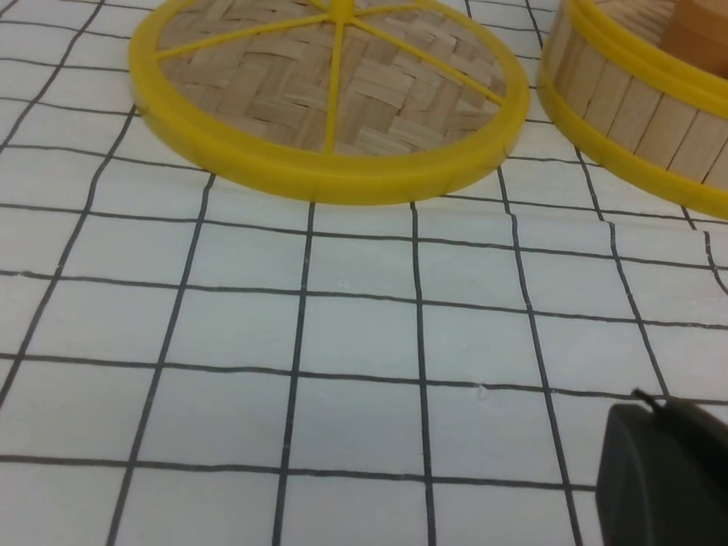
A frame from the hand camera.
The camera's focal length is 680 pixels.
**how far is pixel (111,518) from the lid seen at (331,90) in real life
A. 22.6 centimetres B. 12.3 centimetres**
A

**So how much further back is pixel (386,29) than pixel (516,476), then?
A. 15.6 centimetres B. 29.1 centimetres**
A

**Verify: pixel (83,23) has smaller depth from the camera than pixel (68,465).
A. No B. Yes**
A

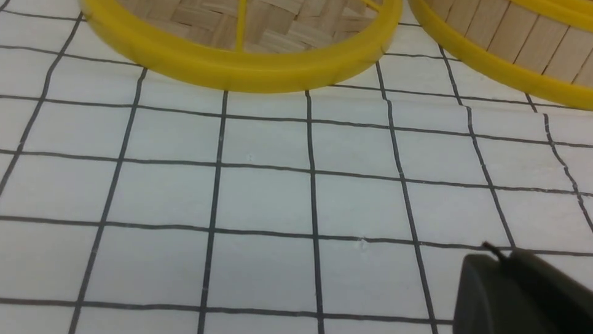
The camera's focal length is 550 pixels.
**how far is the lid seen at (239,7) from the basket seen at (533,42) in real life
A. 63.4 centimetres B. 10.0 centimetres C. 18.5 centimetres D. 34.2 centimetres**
C

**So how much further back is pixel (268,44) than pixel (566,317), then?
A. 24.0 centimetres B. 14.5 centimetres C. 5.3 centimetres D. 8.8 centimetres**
A

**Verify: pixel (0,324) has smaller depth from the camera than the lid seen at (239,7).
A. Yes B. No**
A

